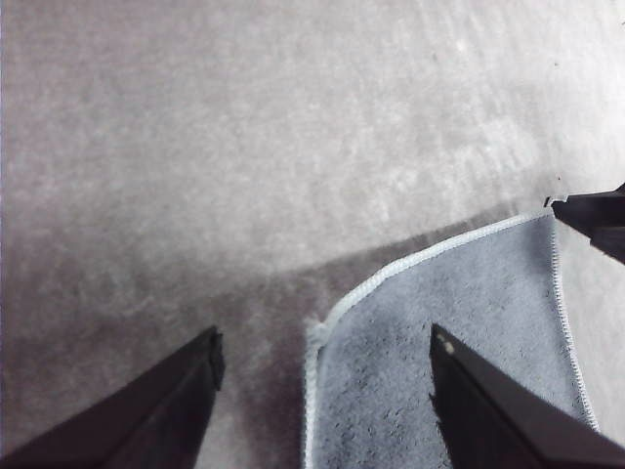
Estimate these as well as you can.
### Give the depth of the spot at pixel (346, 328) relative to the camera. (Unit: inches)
7.1 in

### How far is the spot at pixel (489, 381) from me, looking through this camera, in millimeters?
94 mm

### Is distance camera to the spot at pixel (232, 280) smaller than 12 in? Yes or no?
Yes

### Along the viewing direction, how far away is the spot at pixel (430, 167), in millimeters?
249 mm

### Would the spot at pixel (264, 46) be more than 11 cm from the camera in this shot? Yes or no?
Yes

